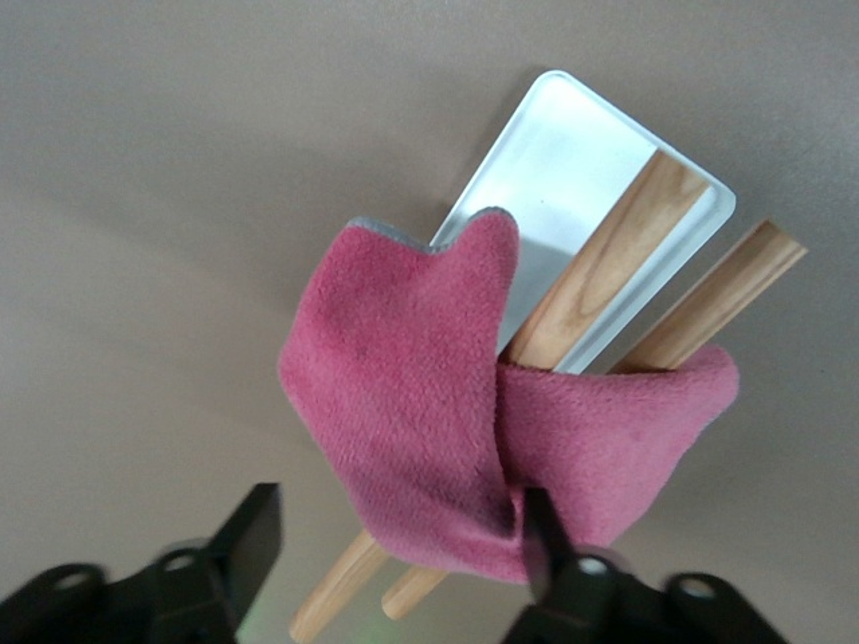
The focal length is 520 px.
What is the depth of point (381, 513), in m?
0.158
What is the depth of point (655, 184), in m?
0.120
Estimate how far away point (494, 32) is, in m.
0.218
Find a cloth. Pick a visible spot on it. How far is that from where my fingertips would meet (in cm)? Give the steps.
Where the fingertips would meet: at (401, 524), depth ≈ 16.4 cm
Cloth: at (404, 389), depth ≈ 14.3 cm
Ahead = object depth − fingertip depth = 14.3 − 16.4 = -2.1 cm
Right of the fingertips ≈ 0.2 cm
Down from the fingertips ≈ -4.5 cm
Total distance = √(ahead² + right² + down²) = √((-2.1)² + 0.2² + (-4.5)²) = 5.0 cm
